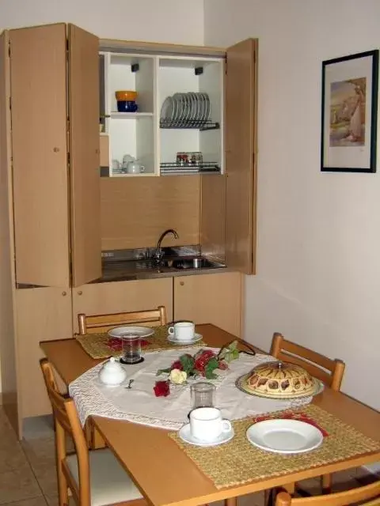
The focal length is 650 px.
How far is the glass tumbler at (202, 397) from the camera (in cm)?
200.0
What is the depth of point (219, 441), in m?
1.796
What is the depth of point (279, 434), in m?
1.819
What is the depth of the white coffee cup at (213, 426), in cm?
178.9
